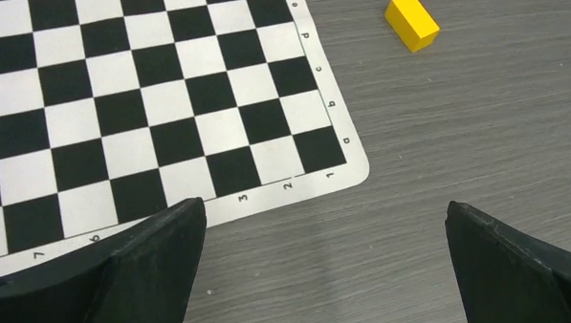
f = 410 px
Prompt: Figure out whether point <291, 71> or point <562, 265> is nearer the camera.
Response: Point <562, 265>.

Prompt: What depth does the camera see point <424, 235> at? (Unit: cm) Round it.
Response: 33 cm.

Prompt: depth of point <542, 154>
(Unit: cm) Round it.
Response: 37 cm.

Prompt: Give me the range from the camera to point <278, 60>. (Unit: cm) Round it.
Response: 38 cm.

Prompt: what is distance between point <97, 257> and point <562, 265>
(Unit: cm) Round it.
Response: 10 cm.

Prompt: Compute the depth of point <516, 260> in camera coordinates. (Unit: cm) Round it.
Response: 9 cm.

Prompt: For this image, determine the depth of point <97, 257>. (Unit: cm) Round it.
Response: 10 cm.

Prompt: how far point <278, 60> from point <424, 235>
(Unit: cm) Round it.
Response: 20 cm.

